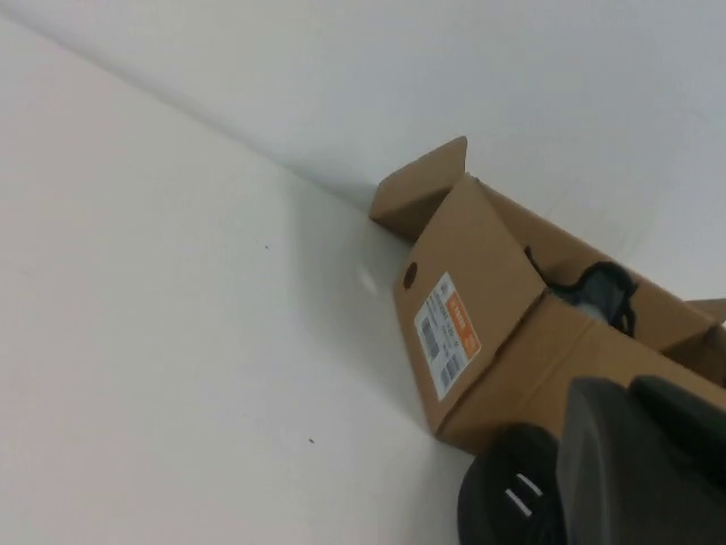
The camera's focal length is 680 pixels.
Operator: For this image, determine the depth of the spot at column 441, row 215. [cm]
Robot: roughly 58.5 cm
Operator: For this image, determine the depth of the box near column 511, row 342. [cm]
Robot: roughly 40.7 cm
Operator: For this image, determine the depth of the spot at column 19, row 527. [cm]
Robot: roughly 24.0 cm
